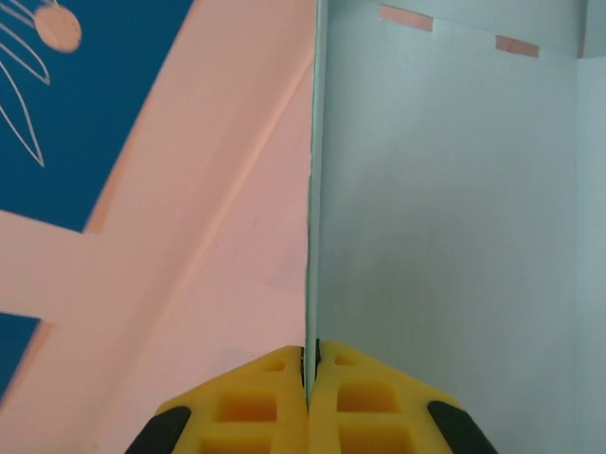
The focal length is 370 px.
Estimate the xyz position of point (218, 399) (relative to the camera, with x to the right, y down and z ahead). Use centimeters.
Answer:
(-1.5, 3.1, 6.5)

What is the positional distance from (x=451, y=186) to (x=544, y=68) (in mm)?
59

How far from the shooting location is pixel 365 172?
0.108m

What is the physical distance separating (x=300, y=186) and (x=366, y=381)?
279 millimetres

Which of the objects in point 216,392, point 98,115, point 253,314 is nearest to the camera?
point 216,392

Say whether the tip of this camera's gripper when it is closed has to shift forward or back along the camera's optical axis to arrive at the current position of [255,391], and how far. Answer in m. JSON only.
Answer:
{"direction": "back", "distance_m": 0.023}

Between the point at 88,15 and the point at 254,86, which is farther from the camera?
the point at 254,86

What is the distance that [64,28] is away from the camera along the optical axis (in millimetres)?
335

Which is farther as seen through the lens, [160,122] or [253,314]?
[160,122]

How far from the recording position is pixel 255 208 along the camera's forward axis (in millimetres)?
396

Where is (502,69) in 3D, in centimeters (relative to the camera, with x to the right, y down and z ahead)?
(6.7, -5.3, 12.4)

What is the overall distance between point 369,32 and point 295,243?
22.0cm

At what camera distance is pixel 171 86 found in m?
0.393

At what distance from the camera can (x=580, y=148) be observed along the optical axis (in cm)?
13.1

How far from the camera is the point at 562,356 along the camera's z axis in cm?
12.1

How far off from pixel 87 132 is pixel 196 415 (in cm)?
40.1

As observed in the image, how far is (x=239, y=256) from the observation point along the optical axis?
0.387 m

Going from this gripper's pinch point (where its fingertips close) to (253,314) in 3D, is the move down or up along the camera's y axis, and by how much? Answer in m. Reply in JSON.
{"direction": "down", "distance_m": 0.044}

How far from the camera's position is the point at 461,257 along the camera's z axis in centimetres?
11.3

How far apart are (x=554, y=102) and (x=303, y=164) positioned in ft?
0.787

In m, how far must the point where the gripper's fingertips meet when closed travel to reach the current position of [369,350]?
0.020

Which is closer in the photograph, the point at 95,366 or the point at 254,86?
the point at 254,86

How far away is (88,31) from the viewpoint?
0.343 m

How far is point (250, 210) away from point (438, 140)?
0.303 meters

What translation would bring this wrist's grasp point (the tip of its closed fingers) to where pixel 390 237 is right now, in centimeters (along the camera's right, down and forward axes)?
(2.4, -3.2, 1.5)

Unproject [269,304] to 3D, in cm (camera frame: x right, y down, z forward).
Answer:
(-2.9, 6.7, 32.0)

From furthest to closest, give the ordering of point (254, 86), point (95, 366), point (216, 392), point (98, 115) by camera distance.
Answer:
point (95, 366) > point (254, 86) > point (98, 115) > point (216, 392)
